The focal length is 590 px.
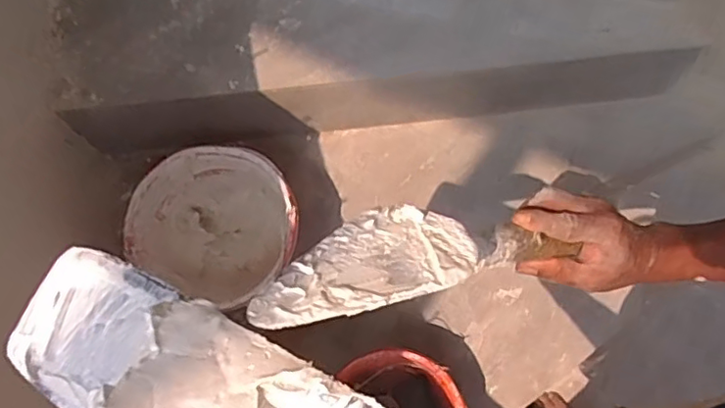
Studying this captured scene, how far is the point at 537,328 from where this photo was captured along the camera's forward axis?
113.2cm

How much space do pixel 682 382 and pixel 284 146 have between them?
1.078 meters

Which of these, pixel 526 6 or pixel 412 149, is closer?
pixel 526 6

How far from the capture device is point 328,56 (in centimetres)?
93.3

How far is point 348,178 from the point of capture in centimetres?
104.0

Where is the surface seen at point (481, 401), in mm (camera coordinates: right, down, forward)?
(221, 366, 1080)

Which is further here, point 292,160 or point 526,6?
point 292,160

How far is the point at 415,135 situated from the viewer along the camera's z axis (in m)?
1.063

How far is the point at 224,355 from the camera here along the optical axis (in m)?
0.256

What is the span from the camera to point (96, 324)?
28.6 cm

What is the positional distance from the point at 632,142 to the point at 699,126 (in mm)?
115

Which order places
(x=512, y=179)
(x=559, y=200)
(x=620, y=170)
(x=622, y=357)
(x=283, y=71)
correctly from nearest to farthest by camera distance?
(x=559, y=200) < (x=283, y=71) < (x=512, y=179) < (x=620, y=170) < (x=622, y=357)

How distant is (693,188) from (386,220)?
1.015 meters

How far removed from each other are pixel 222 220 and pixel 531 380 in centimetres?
63.9

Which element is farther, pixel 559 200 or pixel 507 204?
pixel 507 204

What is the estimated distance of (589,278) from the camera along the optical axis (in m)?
0.475

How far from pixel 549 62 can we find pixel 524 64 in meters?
0.039

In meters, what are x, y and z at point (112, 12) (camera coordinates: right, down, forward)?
(-0.394, -0.303, 0.983)

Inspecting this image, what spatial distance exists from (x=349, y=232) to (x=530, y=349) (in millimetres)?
897

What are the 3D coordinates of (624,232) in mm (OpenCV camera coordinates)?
(211, 23, 463)

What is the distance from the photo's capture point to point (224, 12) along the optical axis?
97.3cm

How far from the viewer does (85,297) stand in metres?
0.290

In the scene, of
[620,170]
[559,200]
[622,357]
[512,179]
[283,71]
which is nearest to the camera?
[559,200]
